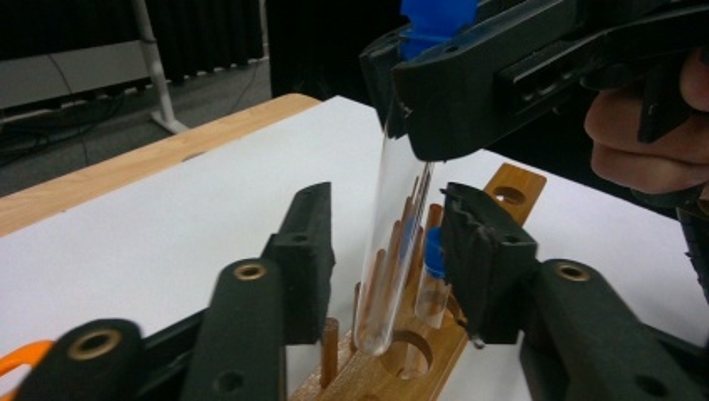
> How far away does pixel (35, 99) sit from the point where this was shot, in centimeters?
133.8 cm
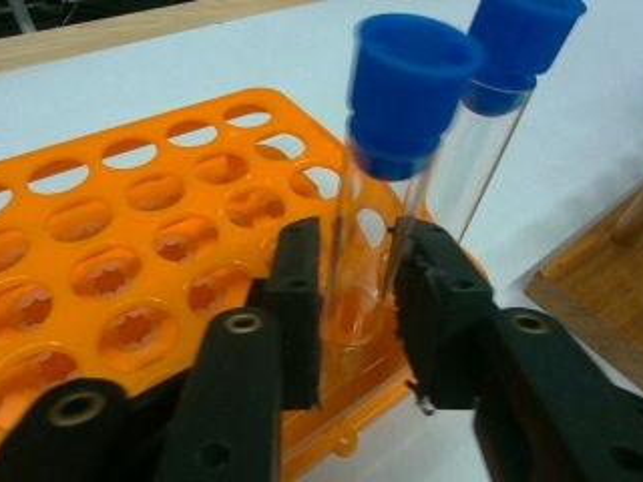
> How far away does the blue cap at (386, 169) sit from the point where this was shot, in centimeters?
5.5 cm
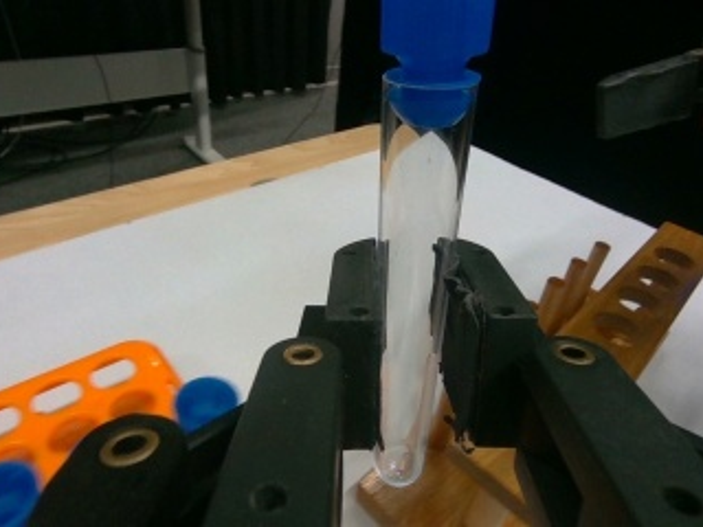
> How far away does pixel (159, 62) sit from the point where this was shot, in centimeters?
161.7 cm
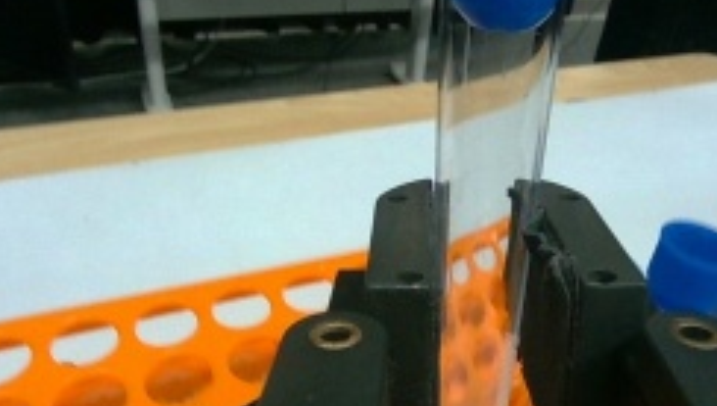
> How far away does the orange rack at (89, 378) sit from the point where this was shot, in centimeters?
18.1 cm
